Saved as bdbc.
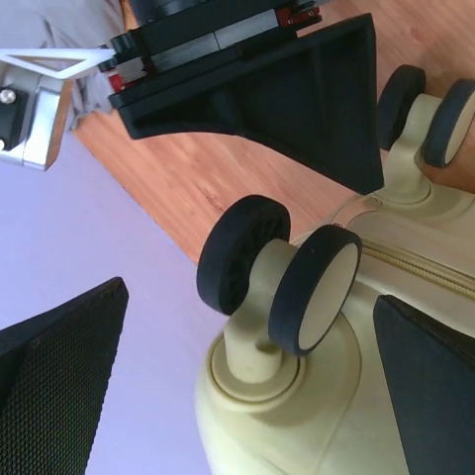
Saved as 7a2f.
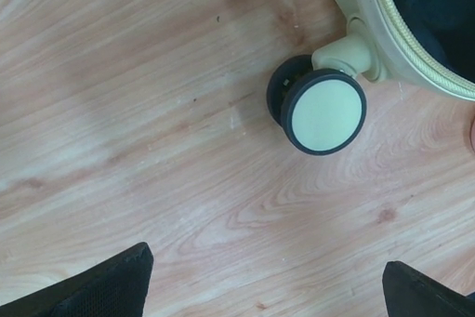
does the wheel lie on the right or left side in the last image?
right

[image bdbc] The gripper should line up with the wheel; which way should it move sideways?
right

